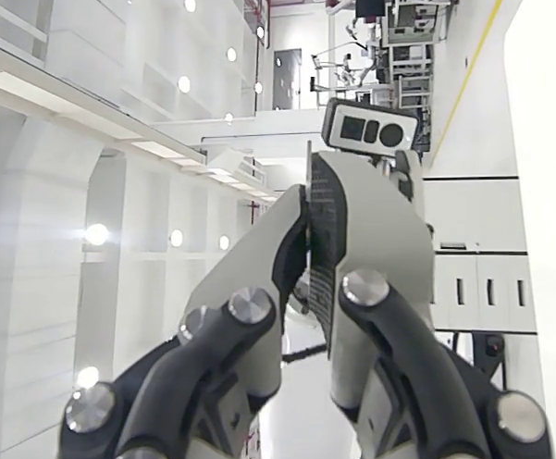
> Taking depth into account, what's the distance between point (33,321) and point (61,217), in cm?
90.8 cm
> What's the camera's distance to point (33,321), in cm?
372.7 cm
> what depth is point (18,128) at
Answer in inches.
149.0 in
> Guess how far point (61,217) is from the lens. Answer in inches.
155.9 in
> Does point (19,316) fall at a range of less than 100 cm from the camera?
No
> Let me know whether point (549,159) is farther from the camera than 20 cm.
Yes
